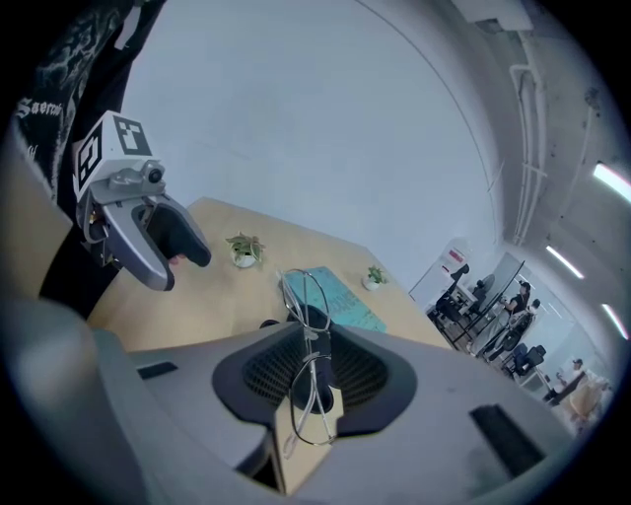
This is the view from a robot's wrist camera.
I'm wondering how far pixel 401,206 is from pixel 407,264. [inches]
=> 28.7 in
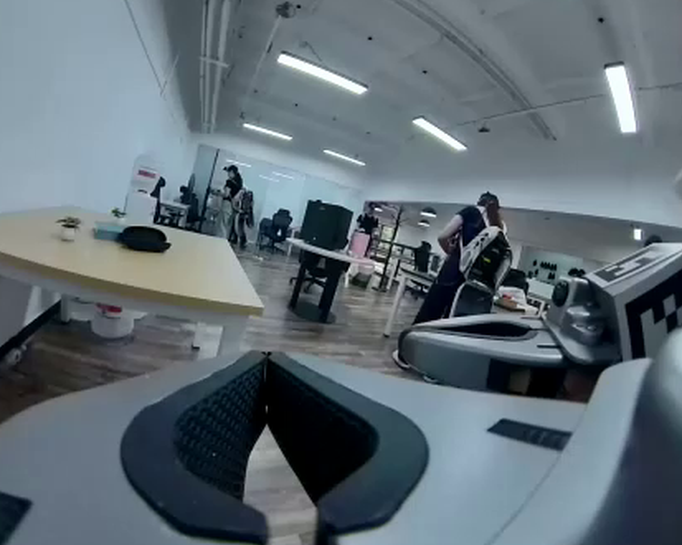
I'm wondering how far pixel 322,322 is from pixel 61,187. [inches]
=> 102.8 in
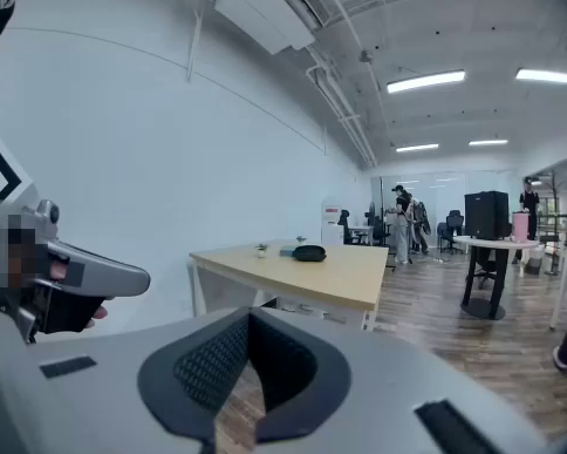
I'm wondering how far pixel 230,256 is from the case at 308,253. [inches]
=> 17.9 in
